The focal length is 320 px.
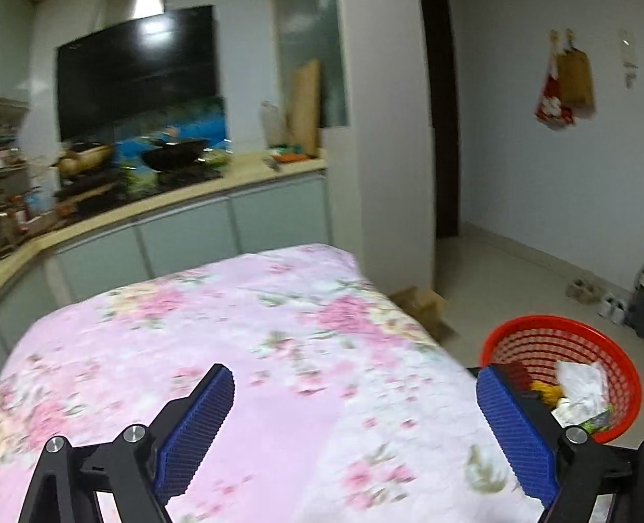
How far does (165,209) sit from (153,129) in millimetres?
650

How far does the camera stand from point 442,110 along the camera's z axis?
2014 millimetres

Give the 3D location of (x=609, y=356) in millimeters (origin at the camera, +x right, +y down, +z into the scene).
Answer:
(353, 112, 263)

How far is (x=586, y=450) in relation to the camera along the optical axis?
4.7 centimetres

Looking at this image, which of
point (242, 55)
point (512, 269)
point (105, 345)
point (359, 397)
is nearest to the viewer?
point (359, 397)

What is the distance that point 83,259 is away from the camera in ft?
3.080

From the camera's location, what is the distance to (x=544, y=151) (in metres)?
1.540

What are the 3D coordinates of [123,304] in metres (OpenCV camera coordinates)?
(-0.340, 0.066, 0.467)

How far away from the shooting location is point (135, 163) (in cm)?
137.4

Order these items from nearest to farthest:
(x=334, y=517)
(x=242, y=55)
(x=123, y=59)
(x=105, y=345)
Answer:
(x=334, y=517) → (x=105, y=345) → (x=123, y=59) → (x=242, y=55)

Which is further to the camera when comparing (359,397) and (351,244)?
(351,244)

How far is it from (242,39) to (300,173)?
922 millimetres

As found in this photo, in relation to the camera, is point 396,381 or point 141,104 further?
point 141,104

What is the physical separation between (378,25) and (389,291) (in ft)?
3.206

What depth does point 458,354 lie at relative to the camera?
1.191m

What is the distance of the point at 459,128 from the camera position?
211.8cm

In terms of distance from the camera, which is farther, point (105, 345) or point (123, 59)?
point (123, 59)

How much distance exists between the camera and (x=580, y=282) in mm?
1376

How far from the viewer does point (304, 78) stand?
1.149 metres

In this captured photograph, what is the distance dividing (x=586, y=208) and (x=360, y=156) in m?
1.456

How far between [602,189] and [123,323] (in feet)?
6.832

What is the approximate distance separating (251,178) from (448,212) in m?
1.748

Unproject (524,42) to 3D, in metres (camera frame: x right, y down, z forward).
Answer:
(1.194, -1.403, 1.337)
